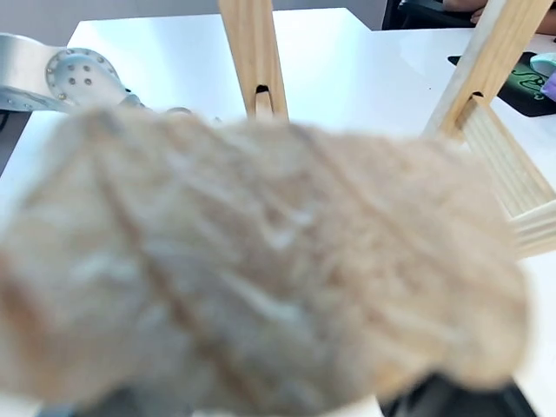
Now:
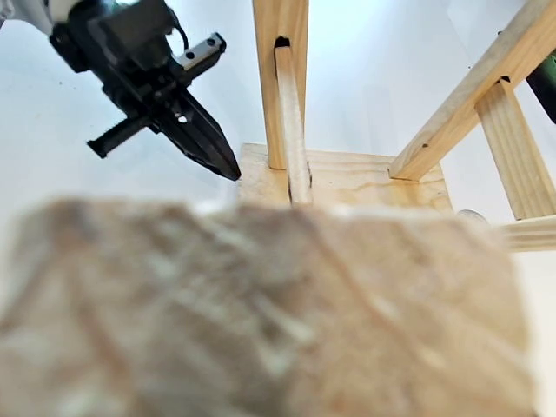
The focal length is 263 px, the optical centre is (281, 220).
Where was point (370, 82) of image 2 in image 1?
[337, 122]
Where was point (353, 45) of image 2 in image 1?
[315, 98]
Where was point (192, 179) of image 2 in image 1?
hidden
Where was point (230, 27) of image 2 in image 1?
[211, 104]
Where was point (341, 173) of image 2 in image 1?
hidden
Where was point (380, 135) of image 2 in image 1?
hidden
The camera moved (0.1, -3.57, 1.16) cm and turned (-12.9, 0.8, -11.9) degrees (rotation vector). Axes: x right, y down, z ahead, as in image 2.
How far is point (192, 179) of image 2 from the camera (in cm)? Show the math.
Same point in image 1: hidden, so can't triangulate
Estimated depth ~ 28.3 cm
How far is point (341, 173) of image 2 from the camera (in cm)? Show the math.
Same point in image 1: hidden, so can't triangulate
Estimated depth ~ 29.2 cm
